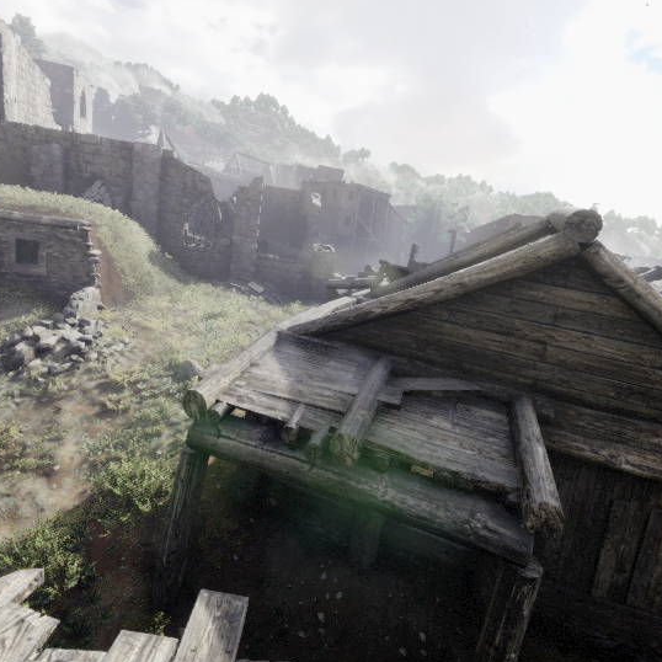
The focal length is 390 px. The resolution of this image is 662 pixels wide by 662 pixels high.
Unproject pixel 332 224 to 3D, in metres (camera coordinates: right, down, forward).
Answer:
(0.24, -12.10, 43.77)

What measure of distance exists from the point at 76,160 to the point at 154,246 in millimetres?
6651

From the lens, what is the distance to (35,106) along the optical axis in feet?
86.4

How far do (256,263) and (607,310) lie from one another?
19927mm

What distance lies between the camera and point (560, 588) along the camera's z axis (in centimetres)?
644

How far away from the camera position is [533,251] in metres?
5.49

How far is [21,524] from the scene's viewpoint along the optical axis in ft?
24.0

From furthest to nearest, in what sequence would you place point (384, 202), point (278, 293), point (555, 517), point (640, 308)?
point (384, 202), point (278, 293), point (640, 308), point (555, 517)

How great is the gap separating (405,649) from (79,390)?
9.17 m

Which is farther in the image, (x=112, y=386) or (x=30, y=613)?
(x=112, y=386)

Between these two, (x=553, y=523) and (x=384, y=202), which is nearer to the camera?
(x=553, y=523)

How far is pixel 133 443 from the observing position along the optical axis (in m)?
9.12

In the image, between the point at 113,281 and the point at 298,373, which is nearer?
the point at 298,373

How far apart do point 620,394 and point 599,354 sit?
68cm

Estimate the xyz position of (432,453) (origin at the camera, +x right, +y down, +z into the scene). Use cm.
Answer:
(128, 152, 499)

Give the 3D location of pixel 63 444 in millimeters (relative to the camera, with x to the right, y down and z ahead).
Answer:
(-5885, 2474, 8932)

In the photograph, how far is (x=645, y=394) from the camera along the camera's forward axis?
225 inches

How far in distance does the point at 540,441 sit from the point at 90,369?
10.9 meters

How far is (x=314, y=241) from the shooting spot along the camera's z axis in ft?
98.6

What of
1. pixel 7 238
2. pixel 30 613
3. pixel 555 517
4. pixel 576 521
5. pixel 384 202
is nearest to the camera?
pixel 30 613

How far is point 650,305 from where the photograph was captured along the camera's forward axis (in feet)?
17.1

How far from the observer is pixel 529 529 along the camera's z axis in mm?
4344

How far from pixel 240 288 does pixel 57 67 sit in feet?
122
